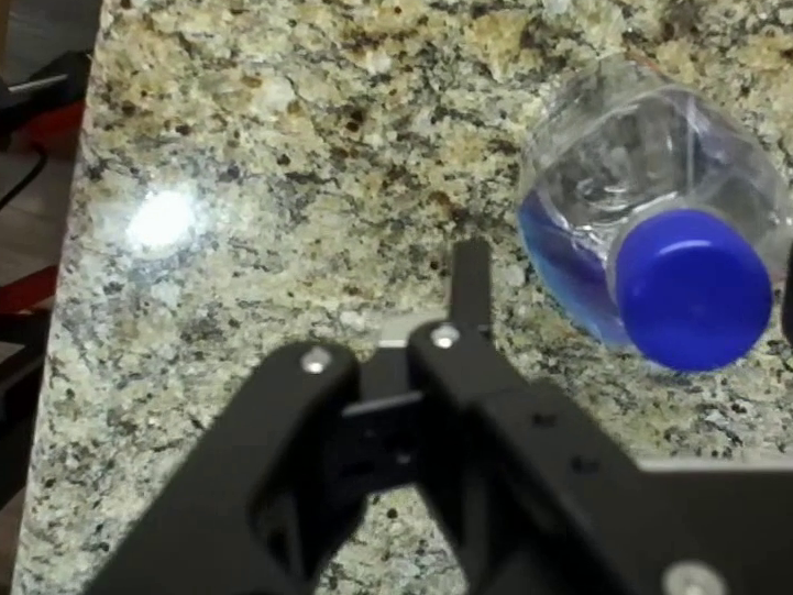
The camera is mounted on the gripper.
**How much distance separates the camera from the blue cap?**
Approximately 16 centimeters.

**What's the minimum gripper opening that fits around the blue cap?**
Approximately 3 centimeters.

